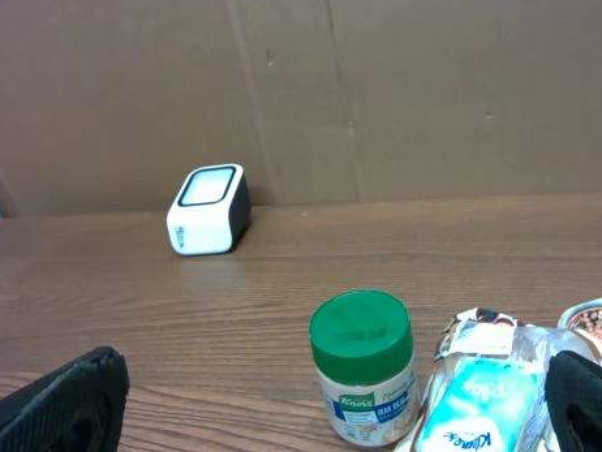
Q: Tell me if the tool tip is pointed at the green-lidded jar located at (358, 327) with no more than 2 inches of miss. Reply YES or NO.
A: NO
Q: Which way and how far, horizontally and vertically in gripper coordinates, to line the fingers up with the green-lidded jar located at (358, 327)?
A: 0.3 inches right, 4.0 inches down
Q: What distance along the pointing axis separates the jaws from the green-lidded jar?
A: 5.5 inches
